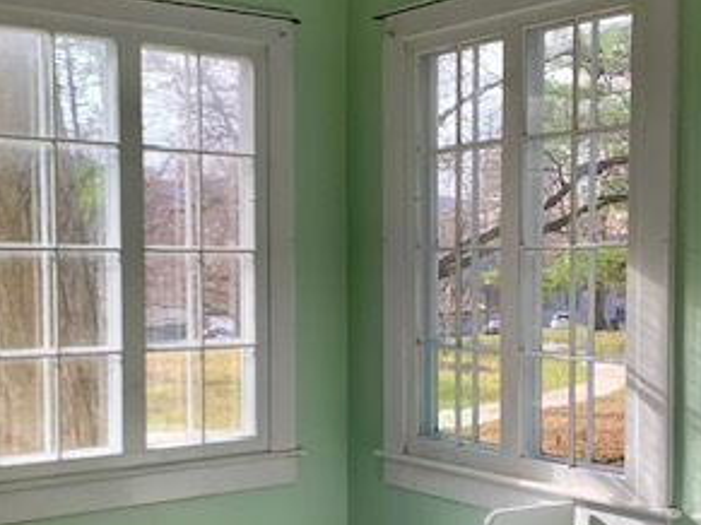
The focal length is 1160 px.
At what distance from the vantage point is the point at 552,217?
4.40m

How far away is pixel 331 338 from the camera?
5316 mm

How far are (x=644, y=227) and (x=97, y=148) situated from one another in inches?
84.2

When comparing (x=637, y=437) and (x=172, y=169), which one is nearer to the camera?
(x=637, y=437)

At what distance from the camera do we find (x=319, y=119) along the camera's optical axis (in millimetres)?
5276

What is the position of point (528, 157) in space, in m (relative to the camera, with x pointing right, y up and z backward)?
(0.69, 0.40, -4.47)

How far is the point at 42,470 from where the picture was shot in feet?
14.6

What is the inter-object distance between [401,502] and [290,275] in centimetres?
111

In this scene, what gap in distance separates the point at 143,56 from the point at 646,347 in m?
2.32

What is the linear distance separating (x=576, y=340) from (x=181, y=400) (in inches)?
66.3

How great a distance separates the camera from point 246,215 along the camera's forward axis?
16.7ft

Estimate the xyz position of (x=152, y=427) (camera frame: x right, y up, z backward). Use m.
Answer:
(-0.81, -0.68, -4.77)

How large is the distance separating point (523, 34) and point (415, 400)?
160 cm

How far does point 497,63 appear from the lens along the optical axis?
4.65 metres

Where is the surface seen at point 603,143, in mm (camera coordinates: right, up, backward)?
(912, 427, -4194)

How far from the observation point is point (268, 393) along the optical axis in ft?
16.7

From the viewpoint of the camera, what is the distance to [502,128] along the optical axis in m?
4.58

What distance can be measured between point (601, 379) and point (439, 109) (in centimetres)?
142

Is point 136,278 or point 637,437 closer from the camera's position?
point 637,437

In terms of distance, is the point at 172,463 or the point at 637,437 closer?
the point at 637,437

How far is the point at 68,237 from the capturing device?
4561mm
